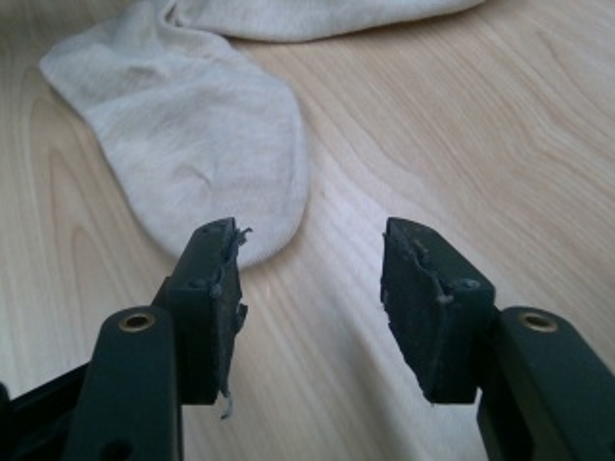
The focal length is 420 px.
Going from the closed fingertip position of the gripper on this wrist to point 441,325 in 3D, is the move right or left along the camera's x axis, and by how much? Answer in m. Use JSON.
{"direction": "right", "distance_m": 0.021}

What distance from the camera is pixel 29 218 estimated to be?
0.567ft

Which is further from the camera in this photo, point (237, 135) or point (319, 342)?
point (237, 135)

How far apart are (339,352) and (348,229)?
4.6 cm

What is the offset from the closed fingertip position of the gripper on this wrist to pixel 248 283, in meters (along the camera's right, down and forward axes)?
(-0.022, 0.013, 0.040)

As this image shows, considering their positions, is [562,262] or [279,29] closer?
[562,262]

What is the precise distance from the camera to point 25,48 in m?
0.23

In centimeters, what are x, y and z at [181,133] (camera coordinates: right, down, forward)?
(-5.7, -4.4, 18.6)

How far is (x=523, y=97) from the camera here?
0.18 m

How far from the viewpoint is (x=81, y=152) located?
188mm

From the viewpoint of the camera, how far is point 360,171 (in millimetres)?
172

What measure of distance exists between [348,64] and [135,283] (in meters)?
0.14

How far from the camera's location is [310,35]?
8.31 inches

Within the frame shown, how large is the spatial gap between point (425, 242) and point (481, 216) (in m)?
0.09

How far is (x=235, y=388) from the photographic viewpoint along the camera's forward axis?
0.14m

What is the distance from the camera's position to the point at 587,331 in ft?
0.45

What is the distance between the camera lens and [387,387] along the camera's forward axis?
5.27 inches

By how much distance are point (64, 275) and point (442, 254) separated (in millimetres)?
146

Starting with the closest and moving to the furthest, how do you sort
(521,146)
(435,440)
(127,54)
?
(435,440), (521,146), (127,54)

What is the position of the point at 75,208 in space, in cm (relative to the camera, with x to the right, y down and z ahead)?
(-10.0, -1.0, 17.3)

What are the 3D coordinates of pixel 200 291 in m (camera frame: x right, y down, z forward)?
(-0.018, 0.010, 0.070)

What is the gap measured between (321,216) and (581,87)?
12.5 cm

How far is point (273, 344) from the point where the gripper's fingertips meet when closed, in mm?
45

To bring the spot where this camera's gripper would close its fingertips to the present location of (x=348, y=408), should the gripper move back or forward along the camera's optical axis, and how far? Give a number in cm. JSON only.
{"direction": "forward", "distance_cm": 1.9}

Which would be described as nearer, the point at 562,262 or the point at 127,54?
the point at 562,262

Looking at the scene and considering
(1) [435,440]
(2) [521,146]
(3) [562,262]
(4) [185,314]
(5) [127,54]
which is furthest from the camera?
(5) [127,54]

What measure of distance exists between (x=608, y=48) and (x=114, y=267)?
0.759 feet
